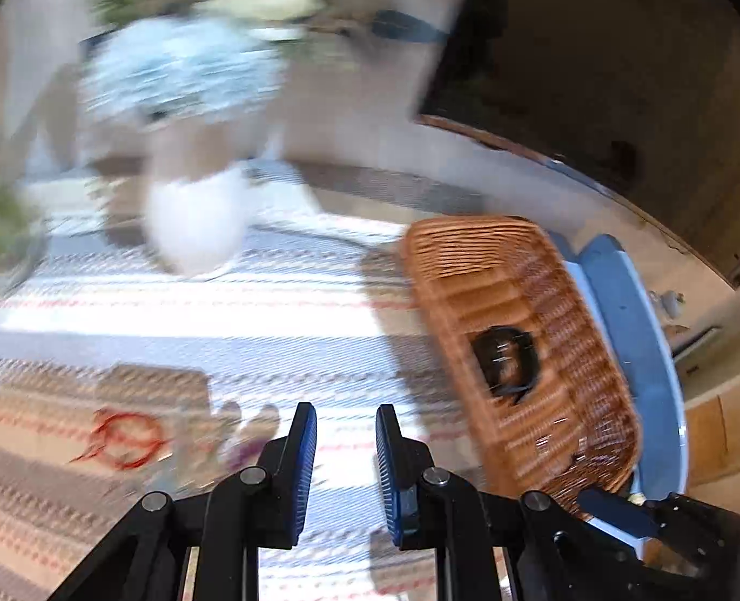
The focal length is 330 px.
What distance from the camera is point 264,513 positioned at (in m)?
0.06

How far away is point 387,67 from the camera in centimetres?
24.3

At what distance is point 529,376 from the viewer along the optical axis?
25.5 cm

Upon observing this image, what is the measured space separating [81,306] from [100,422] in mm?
117

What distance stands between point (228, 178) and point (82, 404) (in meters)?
0.22

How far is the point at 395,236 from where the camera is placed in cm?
34.9

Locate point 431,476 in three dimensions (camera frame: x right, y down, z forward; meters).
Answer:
(0.017, 0.045, 0.076)

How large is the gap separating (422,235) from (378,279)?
0.07 meters

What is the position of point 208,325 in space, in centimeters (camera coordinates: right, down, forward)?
(-13.5, 2.0, 25.5)

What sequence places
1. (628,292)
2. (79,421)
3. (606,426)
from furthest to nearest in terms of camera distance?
(628,292)
(606,426)
(79,421)

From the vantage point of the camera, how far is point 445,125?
0.20 metres

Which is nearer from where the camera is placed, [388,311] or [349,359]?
[349,359]

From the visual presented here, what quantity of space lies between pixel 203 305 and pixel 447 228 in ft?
0.74

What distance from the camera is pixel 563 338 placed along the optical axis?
1.014 ft

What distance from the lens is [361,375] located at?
267 millimetres

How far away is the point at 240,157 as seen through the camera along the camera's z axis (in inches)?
12.40

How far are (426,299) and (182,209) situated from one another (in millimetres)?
186

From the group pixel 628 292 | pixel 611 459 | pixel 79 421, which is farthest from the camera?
pixel 628 292

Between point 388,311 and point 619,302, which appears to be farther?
point 619,302

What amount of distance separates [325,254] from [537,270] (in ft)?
0.76

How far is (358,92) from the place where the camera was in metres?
0.27

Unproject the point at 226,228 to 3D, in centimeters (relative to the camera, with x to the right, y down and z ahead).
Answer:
(-10.7, -5.6, 22.9)

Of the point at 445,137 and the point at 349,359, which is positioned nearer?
the point at 349,359
